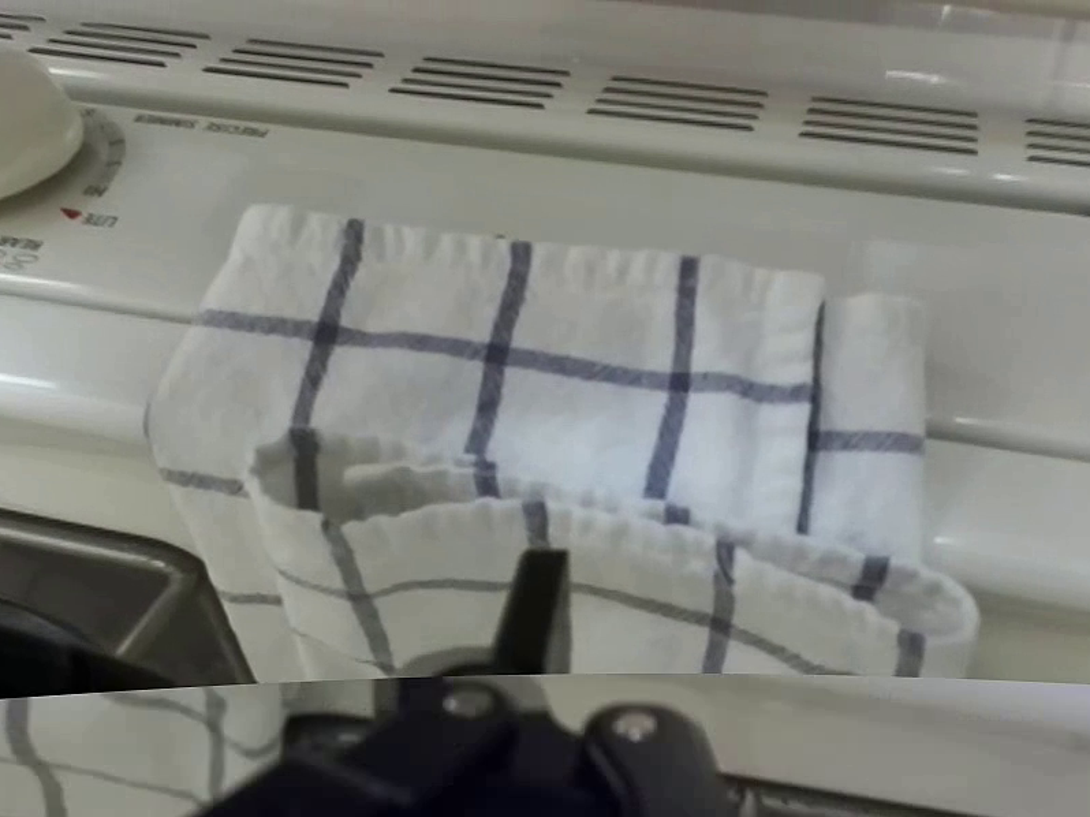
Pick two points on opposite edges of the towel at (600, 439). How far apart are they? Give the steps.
Real size ≈ 15.8 cm
Edges: (151, 444), (921, 437)
Size in the image = √((921 - 151)² + (444 - 437)²) = 770 px
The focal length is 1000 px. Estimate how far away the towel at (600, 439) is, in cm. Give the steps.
Distance from the camera = focal length · real size / size in the image = 1000 · 15.8 / 770 = 20.5 cm
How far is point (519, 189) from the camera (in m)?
0.253
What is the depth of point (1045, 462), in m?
0.197
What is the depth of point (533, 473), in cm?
19.4
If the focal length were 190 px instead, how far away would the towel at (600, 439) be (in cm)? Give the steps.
Distance from the camera = focal length · real size / size in the image = 190 · 15.8 / 770 = 3.9 cm
